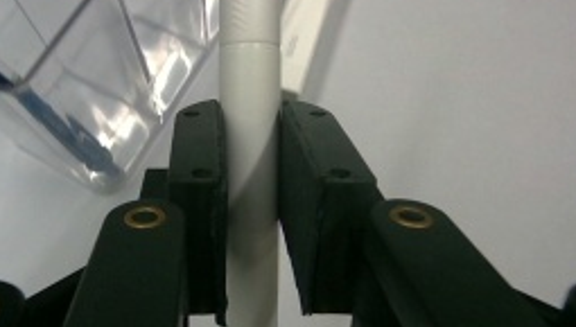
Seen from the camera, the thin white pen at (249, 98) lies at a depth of 4 inches.
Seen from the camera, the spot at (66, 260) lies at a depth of 8 inches.
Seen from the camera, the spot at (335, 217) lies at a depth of 3 inches.
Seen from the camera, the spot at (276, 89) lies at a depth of 4 inches.
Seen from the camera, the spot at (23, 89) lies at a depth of 4 inches.
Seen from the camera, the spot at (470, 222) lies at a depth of 9 inches.
